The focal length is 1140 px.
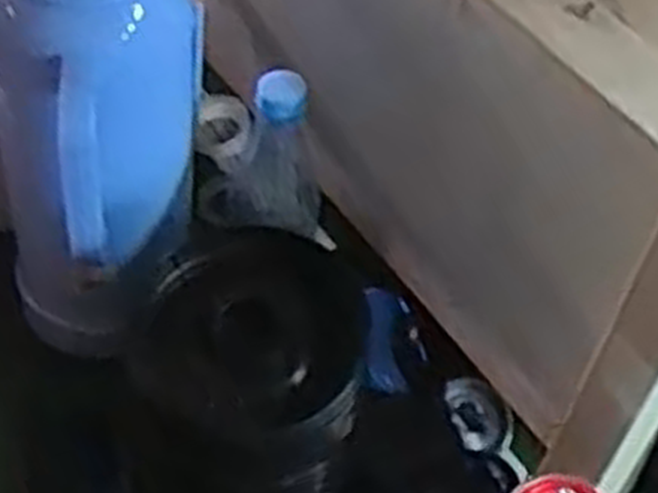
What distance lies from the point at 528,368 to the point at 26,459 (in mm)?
367

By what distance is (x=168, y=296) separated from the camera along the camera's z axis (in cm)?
69.5

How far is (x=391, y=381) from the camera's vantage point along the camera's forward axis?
853 mm

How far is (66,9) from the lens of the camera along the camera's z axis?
64.1 cm

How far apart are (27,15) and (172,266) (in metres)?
0.170

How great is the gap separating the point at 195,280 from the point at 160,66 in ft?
0.439

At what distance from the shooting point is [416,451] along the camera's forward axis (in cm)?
78.8

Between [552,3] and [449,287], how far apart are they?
0.228 m

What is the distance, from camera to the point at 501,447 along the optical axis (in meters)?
0.823

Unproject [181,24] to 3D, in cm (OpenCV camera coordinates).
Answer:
(-9.1, -13.5, 70.1)

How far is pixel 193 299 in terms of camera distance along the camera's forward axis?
0.688 meters

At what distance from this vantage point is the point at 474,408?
2.749 ft

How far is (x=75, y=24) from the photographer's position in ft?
2.131

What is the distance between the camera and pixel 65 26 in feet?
2.130

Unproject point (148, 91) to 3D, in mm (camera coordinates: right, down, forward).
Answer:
(-113, -97, 714)

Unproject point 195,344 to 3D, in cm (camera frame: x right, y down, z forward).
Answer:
(-8.1, 5.9, 67.8)
